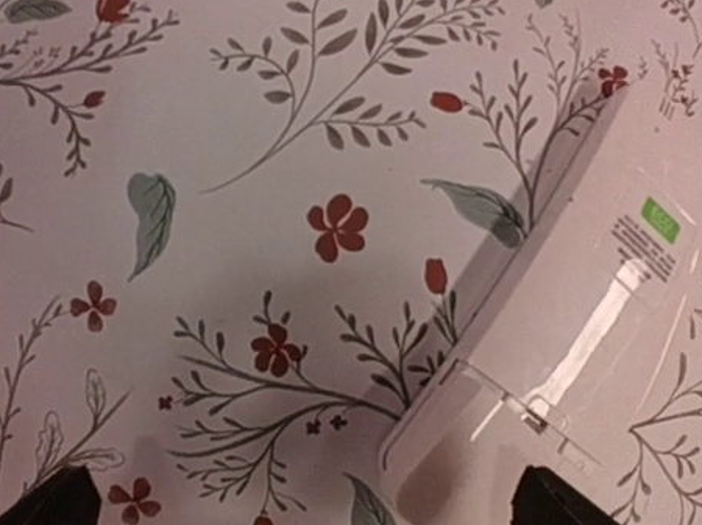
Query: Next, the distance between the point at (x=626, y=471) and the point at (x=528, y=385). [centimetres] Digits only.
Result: 6.1
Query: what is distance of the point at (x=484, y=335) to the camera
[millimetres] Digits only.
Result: 127
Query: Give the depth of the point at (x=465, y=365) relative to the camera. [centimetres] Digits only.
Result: 12.7
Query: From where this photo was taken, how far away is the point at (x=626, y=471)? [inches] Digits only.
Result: 5.8
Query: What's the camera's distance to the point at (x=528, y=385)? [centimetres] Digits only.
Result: 12.7
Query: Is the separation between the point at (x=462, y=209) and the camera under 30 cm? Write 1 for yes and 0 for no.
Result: 1
